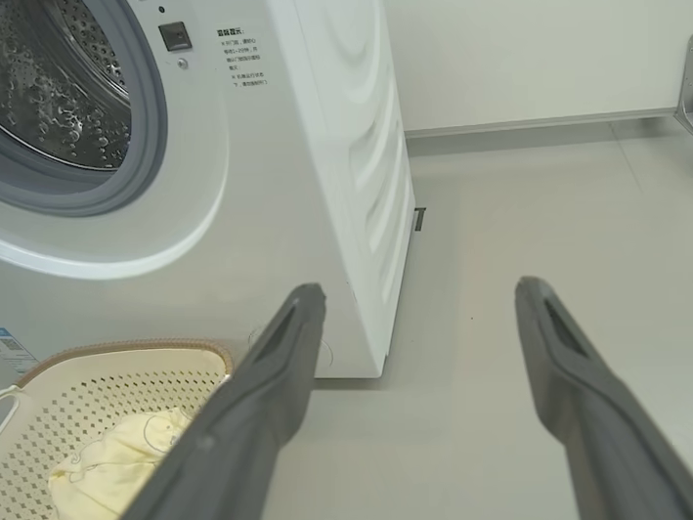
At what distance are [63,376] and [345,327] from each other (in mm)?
358

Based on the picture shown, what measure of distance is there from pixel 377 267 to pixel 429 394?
0.178 m

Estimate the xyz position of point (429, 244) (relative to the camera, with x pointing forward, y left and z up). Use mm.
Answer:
(872, -150, 27)

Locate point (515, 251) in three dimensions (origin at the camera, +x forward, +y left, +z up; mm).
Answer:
(805, -288, 13)

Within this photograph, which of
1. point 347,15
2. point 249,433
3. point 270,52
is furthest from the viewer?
point 347,15

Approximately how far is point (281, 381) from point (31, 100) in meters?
0.683

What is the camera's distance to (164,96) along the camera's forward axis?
452mm

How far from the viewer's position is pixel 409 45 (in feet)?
3.119

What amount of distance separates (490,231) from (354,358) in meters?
0.390

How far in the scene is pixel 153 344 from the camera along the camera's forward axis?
63.0cm

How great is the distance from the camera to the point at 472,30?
906 mm

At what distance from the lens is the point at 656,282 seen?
679 mm

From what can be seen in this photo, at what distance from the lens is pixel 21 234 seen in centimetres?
62.0

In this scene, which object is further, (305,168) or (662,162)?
(662,162)

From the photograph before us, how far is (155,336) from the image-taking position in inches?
26.34

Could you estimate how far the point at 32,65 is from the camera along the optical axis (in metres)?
0.630

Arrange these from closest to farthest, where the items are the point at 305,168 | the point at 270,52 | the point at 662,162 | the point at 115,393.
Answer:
the point at 270,52 < the point at 305,168 < the point at 115,393 < the point at 662,162

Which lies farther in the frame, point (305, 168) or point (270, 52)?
point (305, 168)

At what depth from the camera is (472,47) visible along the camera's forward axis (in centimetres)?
92.8

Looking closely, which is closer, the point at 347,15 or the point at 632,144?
the point at 347,15

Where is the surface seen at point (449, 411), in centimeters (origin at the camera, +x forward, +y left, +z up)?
(61.0, -12.8, -19.0)

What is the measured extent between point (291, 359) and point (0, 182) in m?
0.608

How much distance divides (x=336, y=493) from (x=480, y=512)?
161 millimetres
